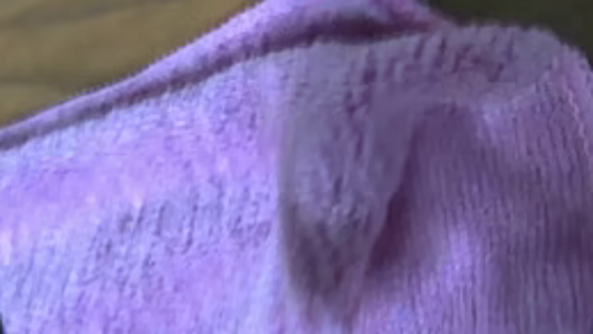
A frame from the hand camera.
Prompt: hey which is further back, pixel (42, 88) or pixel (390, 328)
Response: pixel (42, 88)

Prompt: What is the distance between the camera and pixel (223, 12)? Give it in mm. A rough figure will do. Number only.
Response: 177

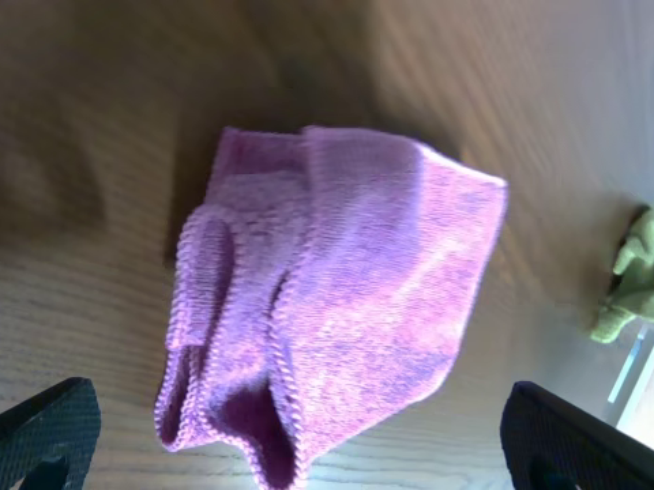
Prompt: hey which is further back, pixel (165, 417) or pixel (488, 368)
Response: pixel (488, 368)

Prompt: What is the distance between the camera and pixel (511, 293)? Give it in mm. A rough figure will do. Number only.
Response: 362

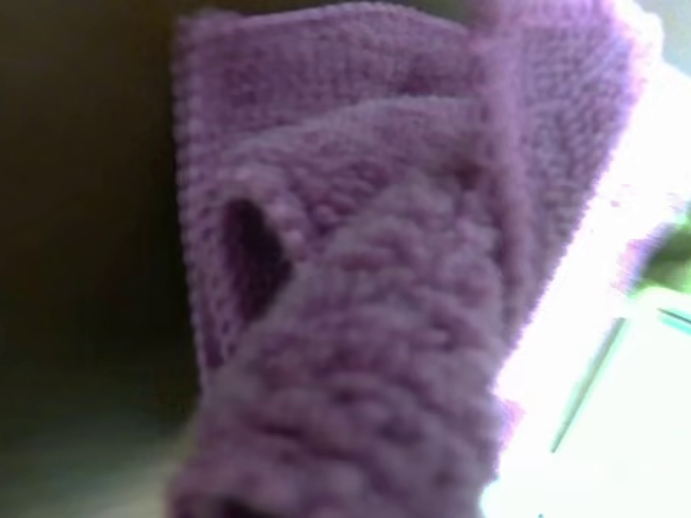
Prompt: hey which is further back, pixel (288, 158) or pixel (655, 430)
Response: pixel (655, 430)

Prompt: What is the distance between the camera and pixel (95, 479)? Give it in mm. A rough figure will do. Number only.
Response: 77

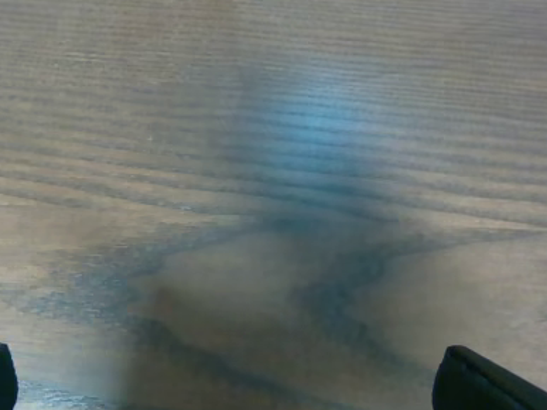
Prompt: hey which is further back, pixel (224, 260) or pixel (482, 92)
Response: pixel (482, 92)

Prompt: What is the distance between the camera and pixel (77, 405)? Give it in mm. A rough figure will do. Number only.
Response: 161

